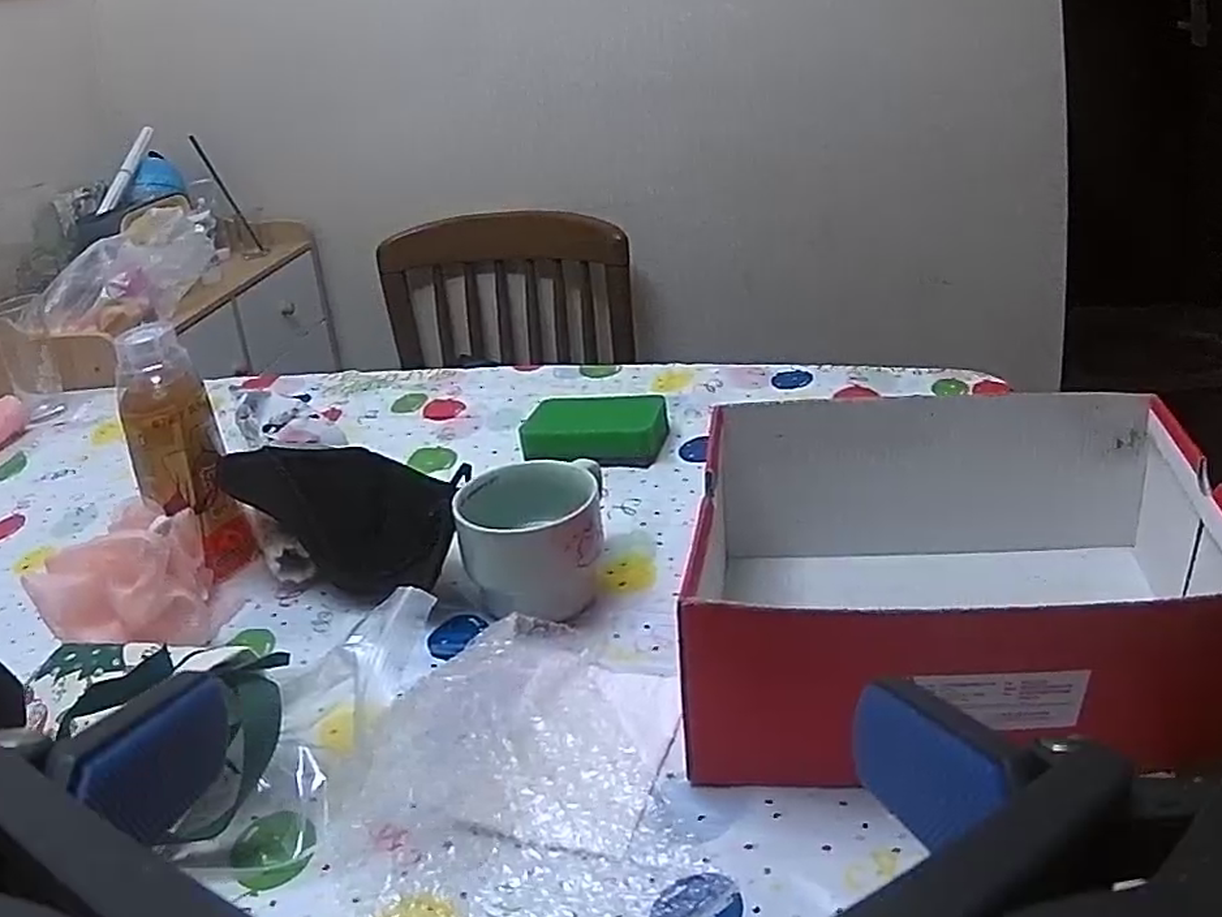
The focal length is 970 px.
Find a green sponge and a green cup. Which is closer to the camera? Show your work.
Green sponge: at (594, 426), depth ≈ 72.4 cm
Green cup: at (529, 534), depth ≈ 51.5 cm
Comparison: 51.5 < 72.4
Closer to the camera: green cup
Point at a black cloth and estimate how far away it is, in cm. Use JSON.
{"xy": [347, 515], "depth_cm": 62.6}
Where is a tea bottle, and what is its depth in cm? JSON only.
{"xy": [171, 437], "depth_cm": 60.2}
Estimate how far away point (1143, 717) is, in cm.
35.1
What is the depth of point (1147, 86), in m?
2.410
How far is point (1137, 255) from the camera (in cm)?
263.0
